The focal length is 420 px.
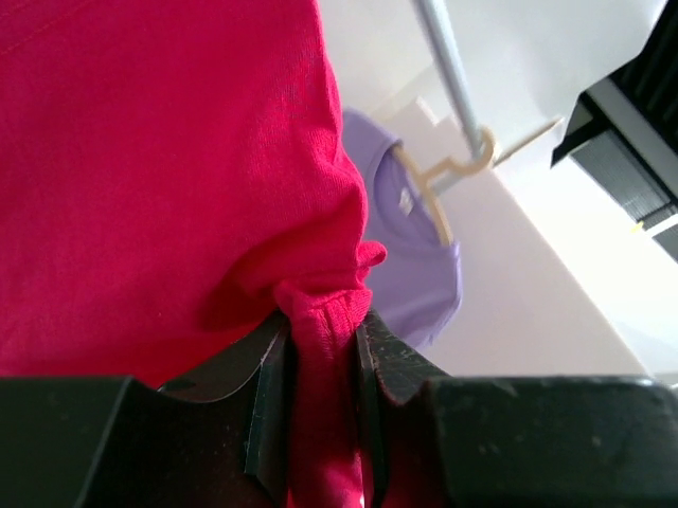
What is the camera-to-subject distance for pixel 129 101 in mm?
139

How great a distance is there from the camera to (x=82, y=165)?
0.142 metres

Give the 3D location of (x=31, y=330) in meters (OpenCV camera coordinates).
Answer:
(-0.105, 0.024, 0.139)

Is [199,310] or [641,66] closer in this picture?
[199,310]

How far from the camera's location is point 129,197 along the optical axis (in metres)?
0.139

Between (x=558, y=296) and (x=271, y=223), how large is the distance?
739 mm

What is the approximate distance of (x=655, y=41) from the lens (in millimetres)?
2571

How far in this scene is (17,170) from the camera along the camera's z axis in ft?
0.472

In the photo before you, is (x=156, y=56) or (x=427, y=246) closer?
(x=156, y=56)

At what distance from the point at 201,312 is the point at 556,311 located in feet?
2.418

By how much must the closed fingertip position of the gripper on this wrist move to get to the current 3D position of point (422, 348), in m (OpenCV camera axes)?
(0.117, 0.106, 0.423)

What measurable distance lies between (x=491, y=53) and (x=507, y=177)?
84.3 centimetres

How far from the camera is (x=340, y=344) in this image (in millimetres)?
106

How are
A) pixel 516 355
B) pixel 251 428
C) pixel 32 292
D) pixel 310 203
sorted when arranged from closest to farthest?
pixel 251 428, pixel 310 203, pixel 32 292, pixel 516 355

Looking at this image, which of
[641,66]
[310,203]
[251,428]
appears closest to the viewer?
[251,428]

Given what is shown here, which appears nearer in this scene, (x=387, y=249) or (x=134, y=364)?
(x=134, y=364)

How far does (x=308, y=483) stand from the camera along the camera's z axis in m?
0.107

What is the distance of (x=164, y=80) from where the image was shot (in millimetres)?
137

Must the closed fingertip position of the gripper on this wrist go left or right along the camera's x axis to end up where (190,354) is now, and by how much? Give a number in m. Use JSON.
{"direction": "left", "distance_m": 0.046}

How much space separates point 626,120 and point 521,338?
337.1 centimetres

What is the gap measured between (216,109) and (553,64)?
1271mm

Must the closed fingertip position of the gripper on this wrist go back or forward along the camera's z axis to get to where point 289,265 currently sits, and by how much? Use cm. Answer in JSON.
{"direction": "back", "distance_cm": 2.9}

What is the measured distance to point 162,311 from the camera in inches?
5.38

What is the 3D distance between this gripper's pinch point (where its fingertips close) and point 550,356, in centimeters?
70.7

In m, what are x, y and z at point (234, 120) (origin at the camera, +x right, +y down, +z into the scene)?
(-0.033, -0.043, 0.128)

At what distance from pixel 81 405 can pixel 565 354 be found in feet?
2.676

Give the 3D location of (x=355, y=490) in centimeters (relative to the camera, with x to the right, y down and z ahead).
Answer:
(0.4, 6.2, 11.1)
